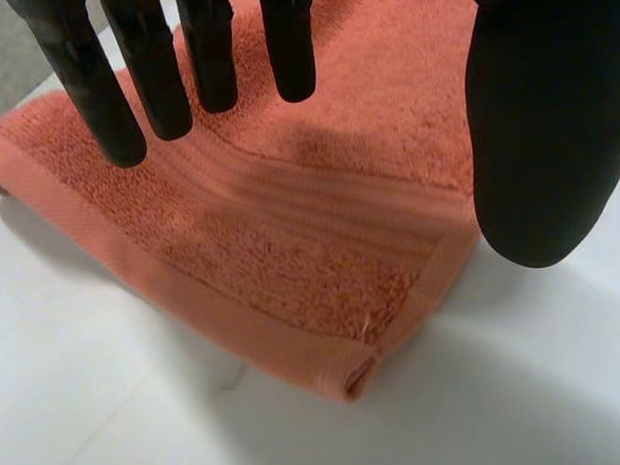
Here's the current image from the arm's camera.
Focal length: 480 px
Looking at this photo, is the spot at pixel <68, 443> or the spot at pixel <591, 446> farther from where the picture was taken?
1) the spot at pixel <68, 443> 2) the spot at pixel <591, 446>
1) the spot at pixel <68, 443>
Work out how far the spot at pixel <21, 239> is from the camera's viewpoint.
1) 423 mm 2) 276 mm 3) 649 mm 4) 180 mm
2) 276 mm
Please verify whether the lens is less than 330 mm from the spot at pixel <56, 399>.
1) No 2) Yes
2) Yes
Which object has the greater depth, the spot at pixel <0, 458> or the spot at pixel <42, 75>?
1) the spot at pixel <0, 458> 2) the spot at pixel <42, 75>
2) the spot at pixel <42, 75>
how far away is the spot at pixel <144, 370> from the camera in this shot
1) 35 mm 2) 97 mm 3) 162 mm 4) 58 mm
3) 162 mm
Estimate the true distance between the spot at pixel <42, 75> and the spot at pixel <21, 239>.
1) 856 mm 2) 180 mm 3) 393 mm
3) 393 mm
